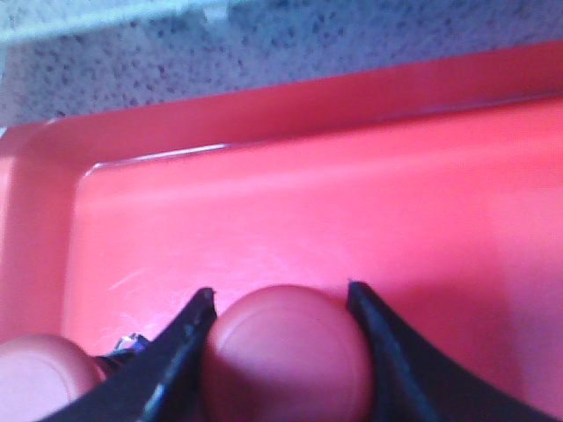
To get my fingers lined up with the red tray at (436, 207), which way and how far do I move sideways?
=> Looks like 5.9 centimetres to the right.
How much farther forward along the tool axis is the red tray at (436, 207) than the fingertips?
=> Roughly 6.3 centimetres ahead of the tips.
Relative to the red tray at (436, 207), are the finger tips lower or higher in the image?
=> The finger tips are lower in the image.
